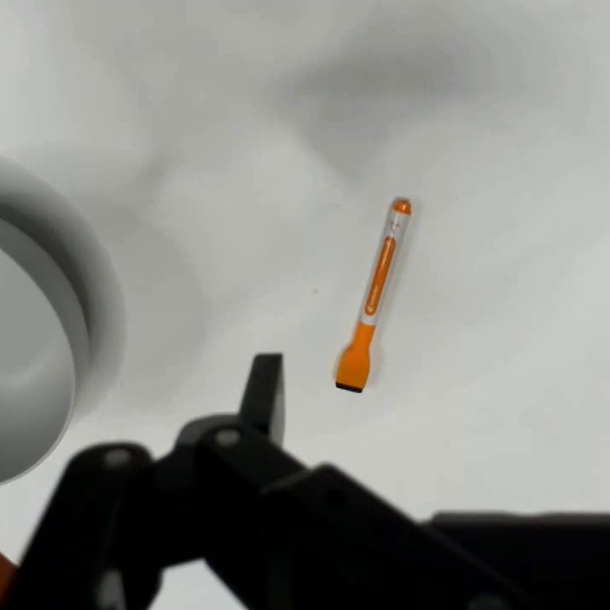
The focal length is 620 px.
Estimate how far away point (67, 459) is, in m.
0.411
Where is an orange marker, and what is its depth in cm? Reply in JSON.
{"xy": [352, 375], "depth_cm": 38.2}
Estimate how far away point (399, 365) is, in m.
0.390
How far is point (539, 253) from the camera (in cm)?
35.8
